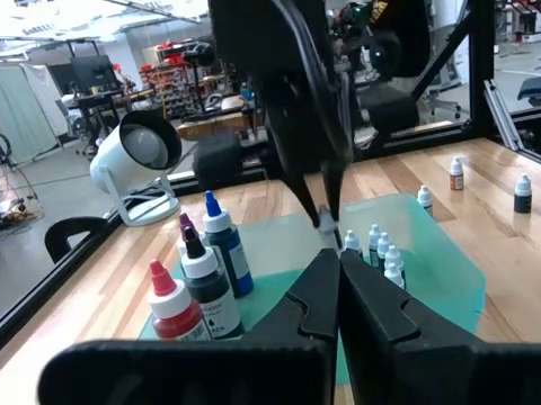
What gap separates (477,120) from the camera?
726 mm

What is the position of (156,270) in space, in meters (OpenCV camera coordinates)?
(-0.078, 0.048, 0.263)

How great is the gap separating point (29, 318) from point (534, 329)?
55.5 centimetres

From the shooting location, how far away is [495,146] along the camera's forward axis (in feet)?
2.149

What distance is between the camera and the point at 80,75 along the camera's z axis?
434.2 centimetres

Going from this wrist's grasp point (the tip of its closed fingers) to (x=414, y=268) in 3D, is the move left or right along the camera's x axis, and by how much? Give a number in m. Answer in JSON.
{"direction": "right", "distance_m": 0.127}

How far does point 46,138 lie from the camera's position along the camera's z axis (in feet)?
14.530

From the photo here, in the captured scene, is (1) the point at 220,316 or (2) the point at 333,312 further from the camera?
(1) the point at 220,316

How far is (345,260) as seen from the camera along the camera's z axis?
93mm

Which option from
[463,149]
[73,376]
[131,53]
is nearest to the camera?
[73,376]

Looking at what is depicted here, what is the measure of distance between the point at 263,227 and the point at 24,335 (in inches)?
11.99

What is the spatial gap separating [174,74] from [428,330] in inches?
170.32

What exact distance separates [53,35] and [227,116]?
10.893ft

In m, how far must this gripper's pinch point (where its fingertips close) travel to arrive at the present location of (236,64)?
0.141

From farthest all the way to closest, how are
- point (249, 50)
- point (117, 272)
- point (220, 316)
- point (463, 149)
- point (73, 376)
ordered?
1. point (463, 149)
2. point (117, 272)
3. point (220, 316)
4. point (249, 50)
5. point (73, 376)

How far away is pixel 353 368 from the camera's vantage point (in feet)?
0.269

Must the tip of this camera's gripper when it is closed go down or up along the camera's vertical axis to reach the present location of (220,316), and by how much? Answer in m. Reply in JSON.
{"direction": "down", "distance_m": 0.074}

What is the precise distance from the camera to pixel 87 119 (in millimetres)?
4194

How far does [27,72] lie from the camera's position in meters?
4.254

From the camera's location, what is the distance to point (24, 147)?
4297 mm

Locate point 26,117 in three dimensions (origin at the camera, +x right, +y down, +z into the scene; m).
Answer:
(-2.655, -0.933, 4.290)

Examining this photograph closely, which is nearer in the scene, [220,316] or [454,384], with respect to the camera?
[454,384]

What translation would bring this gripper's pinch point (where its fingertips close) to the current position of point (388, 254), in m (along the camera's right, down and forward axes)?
(0.082, 0.026, 0.205)

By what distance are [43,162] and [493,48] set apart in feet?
17.193

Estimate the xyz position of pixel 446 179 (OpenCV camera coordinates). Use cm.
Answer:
(29.1, -3.8, 57.4)

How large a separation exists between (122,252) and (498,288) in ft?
1.746

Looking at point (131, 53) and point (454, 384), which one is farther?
point (131, 53)
